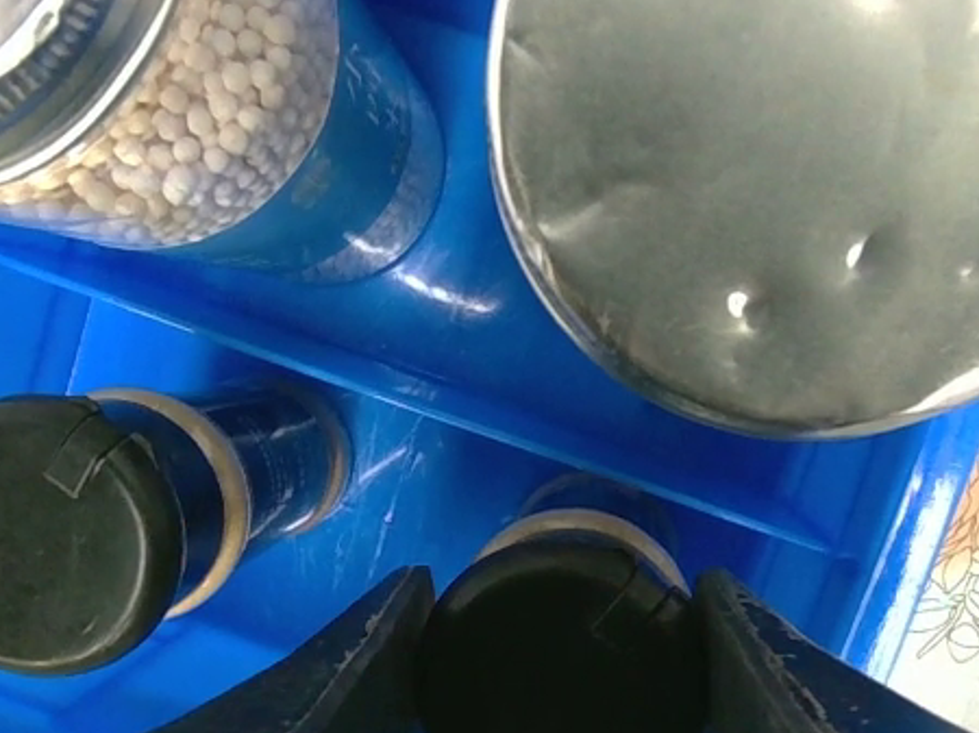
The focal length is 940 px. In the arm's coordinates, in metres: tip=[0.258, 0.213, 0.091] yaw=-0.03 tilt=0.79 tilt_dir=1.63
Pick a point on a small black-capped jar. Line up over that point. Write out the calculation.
Small black-capped jar: at (560, 690)
Spot straight below the gripper: (560, 587)
Offset right in the image ≈ 0.003 m
Offset up in the image ≈ -0.007 m
Image right, in the arm's axes = (cos(yaw), sin(yaw)) = (cos(-0.03), sin(-0.03)) = (1.000, -0.030)
Image up, in the arm's axes = (-sin(yaw), cos(yaw)) = (0.030, 1.000)
Move = offset right × image right + offset up × image up = 0.003 × (1.000, -0.030) + (-0.007) × (0.030, 1.000) = (0.003, -0.007) m
Goal = tip + move = (0.258, 0.213) + (0.003, -0.007) = (0.261, 0.206) m
Length of the move = √(0.003² + (-0.007)²) = 0.008 m
Lined up already (within 0.02 m)? 0.008 < 0.02, so yes
